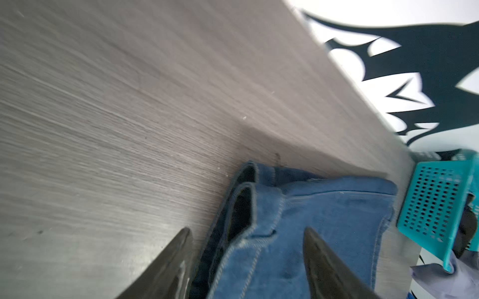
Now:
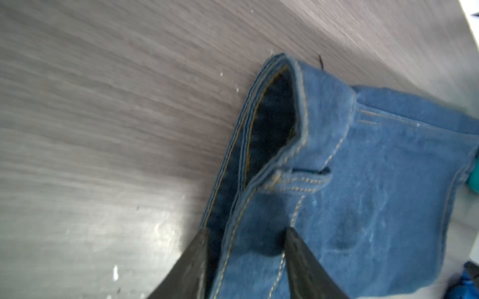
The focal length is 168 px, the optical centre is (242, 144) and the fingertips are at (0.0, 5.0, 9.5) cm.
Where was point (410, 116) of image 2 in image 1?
[334, 190]
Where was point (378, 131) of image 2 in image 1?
[308, 204]
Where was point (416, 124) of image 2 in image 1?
[340, 193]
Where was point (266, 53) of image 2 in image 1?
[245, 154]
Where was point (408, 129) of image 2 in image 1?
[336, 195]
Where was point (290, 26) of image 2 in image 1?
[260, 139]
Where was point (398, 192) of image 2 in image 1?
[336, 235]
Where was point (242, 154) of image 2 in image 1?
[227, 217]
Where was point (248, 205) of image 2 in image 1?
[228, 258]
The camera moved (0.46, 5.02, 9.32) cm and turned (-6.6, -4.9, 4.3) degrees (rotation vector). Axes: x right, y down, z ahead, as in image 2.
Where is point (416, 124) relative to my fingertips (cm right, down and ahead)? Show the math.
Match in image 1: (340, 193)
Lens distortion: small
With the camera's turn undone = (340, 193) rotated by (6.6, 4.9, -4.3) degrees = (360, 167)
Parallax in x = 360 - 416 = -56 px
Pixels from centre = 360 - 242 = 118 px
Depth = (focal length * move right - pixels from centre * move ahead) / parallax = (168 * 0.46 - 118 * 9.32) / (-56) = (77.28 - 1099.76) / (-56) = -1022.48 / (-56) = 18.3 cm
Right of the camera ≈ 19.0 cm
Down from the camera ≈ -2.0 cm
Offset = (right, down, depth) - fingertips = (19.0, -2.0, 18.3) - (0.0, 5.0, 9.5) = (19.0, -7.0, 8.8) cm
Between the fingers? no
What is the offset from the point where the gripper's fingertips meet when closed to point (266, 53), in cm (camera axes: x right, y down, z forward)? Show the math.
Match in image 1: (245, 154)
Lens distortion: small, but non-square pixels can throw off triangulation
Depth ≈ 12.7 cm
Right of the camera ≈ 1.8 cm
Down from the camera ≈ -6.5 cm
Offset = (right, down, depth) - fingertips = (1.8, -6.5, 12.7) - (0.0, 5.0, 9.5) = (1.8, -11.5, 3.2) cm
Between the fingers? no
